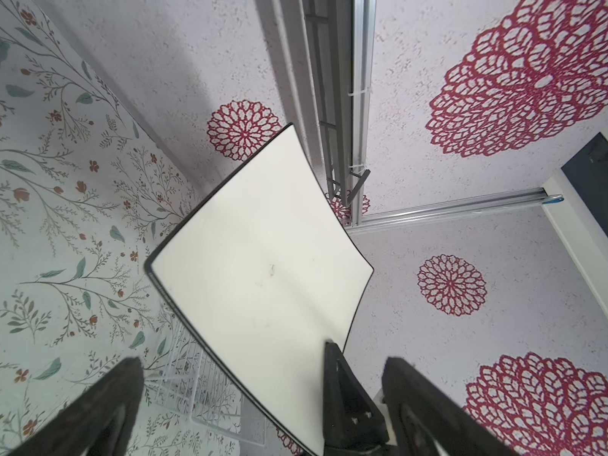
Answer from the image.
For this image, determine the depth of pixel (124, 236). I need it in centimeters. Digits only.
37.3
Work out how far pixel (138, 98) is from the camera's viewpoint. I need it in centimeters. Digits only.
45.1
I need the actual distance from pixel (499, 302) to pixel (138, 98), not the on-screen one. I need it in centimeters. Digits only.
101.6
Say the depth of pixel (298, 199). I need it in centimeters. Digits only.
27.6
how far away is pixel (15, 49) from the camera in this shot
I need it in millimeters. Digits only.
245
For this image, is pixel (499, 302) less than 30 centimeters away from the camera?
no
